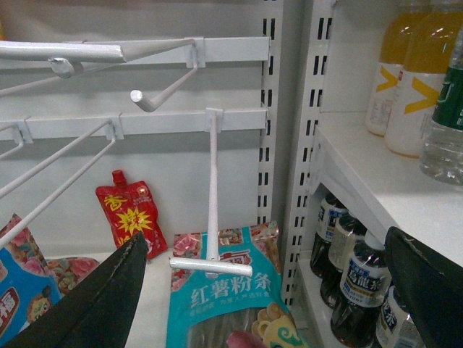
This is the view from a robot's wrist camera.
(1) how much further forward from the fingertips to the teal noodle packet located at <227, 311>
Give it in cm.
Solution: 18.1 cm
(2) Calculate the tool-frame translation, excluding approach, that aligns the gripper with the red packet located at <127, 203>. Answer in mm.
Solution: 196 mm left and 216 mm down
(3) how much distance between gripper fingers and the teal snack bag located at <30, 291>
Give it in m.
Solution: 0.340 m
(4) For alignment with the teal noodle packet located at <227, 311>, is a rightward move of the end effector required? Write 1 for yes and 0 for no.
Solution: 0
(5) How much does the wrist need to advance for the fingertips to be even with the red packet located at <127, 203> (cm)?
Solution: 34.1 cm
